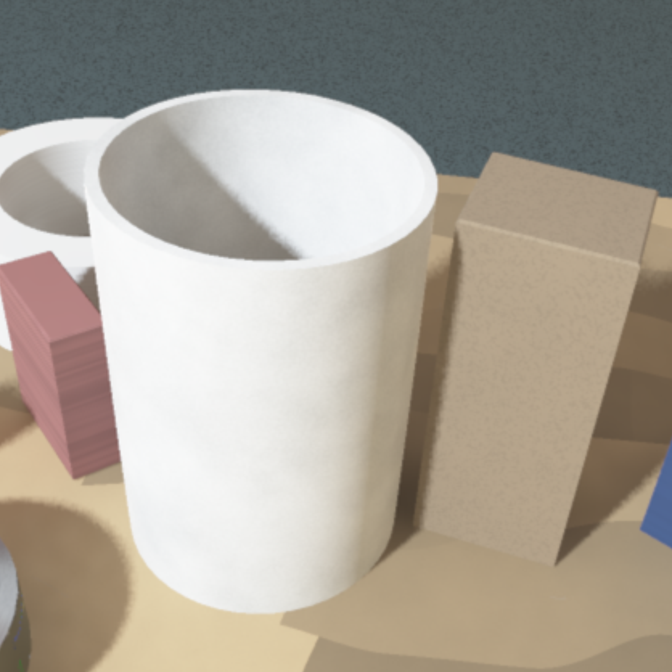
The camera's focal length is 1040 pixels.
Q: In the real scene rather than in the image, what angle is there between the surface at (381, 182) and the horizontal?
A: Approximately 90°.
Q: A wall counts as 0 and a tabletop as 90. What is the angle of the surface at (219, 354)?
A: Approximately 0°.
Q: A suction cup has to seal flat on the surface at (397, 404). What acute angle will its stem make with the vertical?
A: Approximately 89°.
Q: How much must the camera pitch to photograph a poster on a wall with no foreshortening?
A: Approximately 39°.
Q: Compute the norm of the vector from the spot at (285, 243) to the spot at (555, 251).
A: Approximately 11cm.
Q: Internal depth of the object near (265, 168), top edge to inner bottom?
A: Approximately 13cm.
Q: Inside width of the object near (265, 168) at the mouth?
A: Approximately 9cm.
